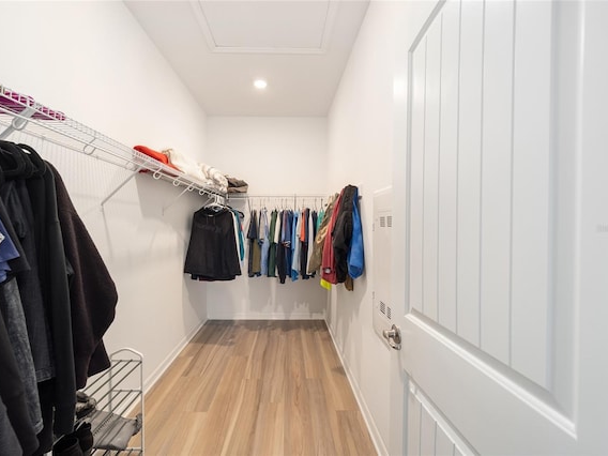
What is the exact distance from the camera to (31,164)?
705 millimetres

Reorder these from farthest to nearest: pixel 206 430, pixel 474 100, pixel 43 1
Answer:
pixel 206 430
pixel 43 1
pixel 474 100

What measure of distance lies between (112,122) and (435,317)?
1988mm

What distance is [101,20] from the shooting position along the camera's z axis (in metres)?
1.46

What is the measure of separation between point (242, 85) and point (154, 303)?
7.46ft

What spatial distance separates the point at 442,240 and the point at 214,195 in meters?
2.72

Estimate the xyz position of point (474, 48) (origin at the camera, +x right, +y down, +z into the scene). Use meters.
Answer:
(0.35, -0.37, 0.55)

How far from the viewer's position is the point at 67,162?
47.8 inches

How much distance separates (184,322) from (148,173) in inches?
63.3

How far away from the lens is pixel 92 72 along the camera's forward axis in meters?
1.40

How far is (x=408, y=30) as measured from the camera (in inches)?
32.4

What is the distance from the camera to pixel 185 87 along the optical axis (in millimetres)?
2664

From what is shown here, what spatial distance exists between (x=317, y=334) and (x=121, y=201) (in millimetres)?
2398

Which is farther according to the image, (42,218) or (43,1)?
(43,1)

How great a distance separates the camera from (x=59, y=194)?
0.80 metres

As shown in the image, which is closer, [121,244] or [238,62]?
[121,244]

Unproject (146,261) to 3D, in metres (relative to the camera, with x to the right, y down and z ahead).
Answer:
(-1.22, 0.26, 1.92)

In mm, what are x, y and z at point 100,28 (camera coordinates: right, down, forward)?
(-1203, -1172, 1456)

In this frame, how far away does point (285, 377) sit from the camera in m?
2.15

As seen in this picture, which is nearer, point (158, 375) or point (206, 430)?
point (206, 430)

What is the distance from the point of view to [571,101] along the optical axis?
1.26 feet

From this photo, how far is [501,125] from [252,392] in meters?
2.19

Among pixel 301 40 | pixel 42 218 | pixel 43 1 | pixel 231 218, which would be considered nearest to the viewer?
pixel 42 218
